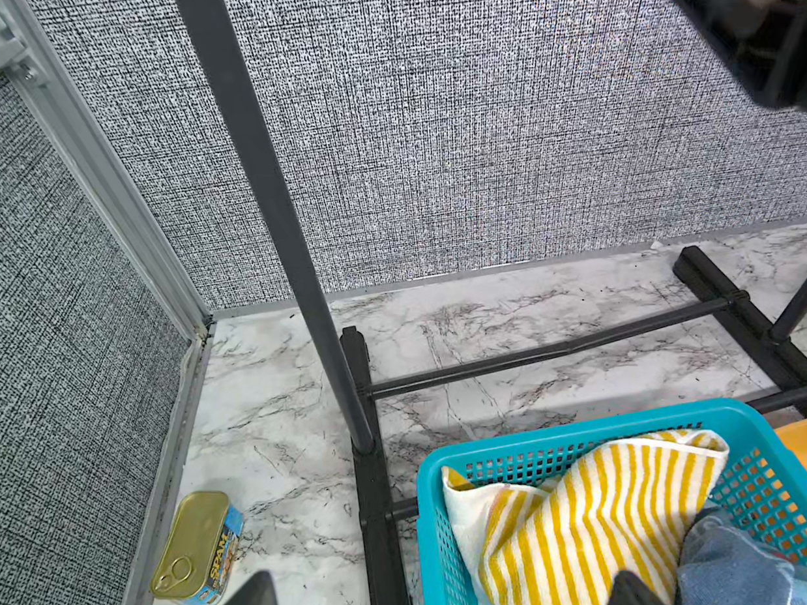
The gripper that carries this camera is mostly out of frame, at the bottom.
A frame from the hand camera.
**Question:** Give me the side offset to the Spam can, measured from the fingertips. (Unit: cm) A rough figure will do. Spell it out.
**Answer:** Twenty-three centimetres left.

